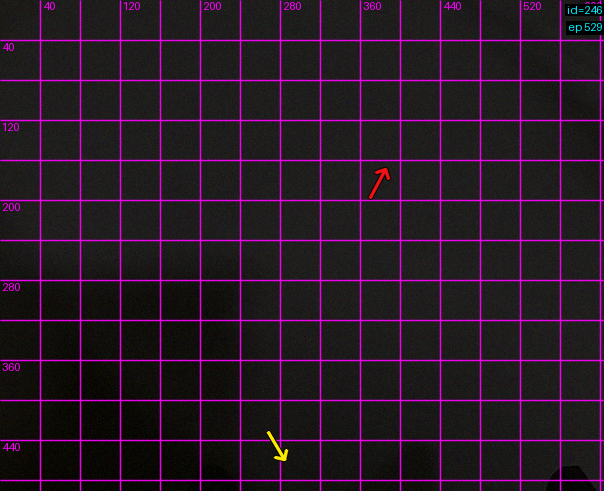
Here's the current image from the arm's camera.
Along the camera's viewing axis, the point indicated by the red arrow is 17 cm out.
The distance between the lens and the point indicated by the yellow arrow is 16 cm.
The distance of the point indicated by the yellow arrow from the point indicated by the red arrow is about 10 cm.
